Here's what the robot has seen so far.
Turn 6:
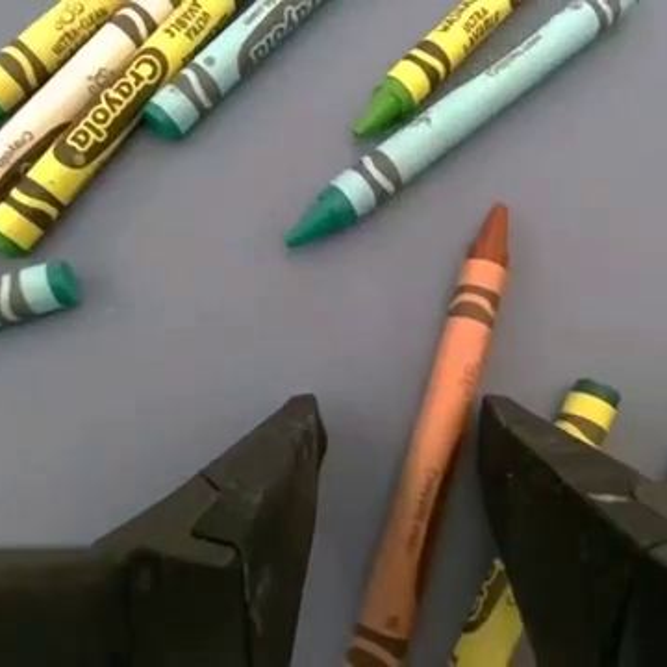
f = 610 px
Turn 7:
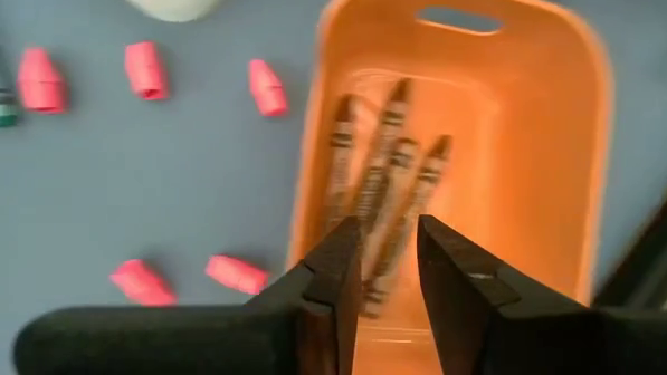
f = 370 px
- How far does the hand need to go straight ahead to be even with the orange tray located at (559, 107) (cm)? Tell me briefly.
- 4.8 centimeters forward.
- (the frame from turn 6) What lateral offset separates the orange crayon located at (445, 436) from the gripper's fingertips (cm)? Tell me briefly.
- Around 0.7 centimeters right.
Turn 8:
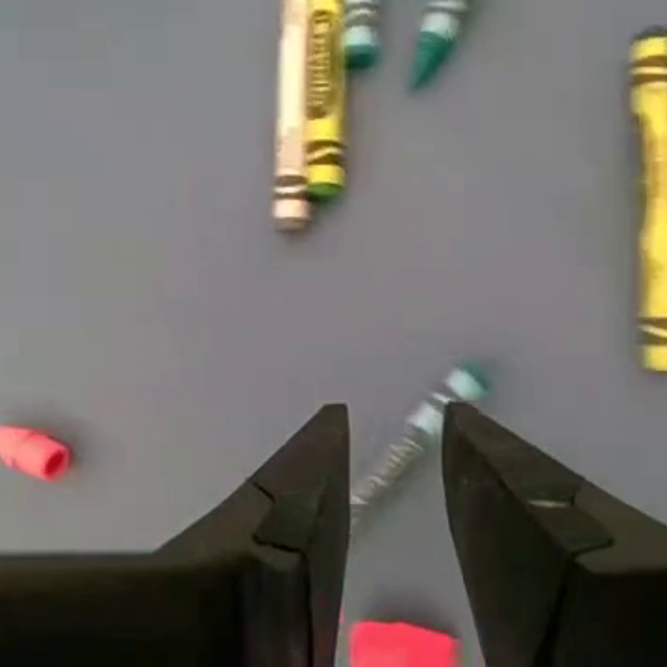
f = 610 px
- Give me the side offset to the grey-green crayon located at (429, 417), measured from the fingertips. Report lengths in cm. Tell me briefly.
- About 1.1 centimeters right.
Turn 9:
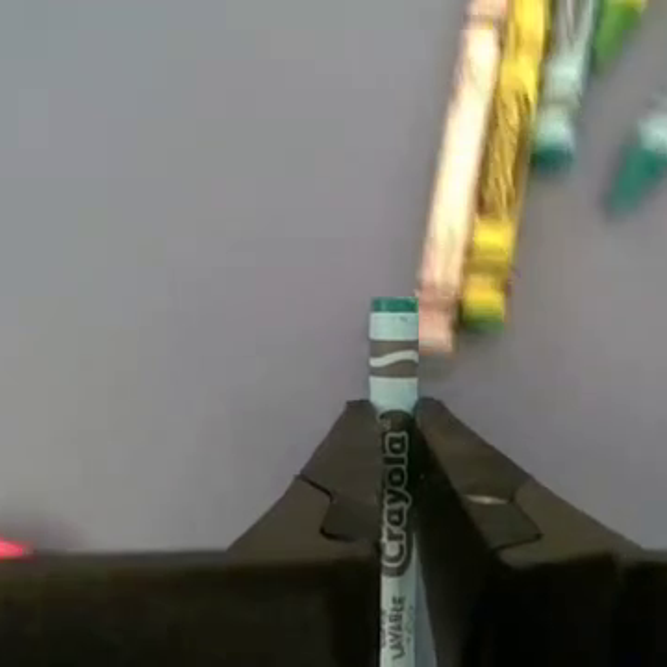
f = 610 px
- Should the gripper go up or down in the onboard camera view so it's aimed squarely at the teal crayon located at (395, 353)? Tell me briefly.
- Up, toward the teal crayon located at (395, 353).
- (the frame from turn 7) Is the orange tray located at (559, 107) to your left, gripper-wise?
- no
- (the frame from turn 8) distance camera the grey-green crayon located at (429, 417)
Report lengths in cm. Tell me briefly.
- 15.5 centimeters or so.
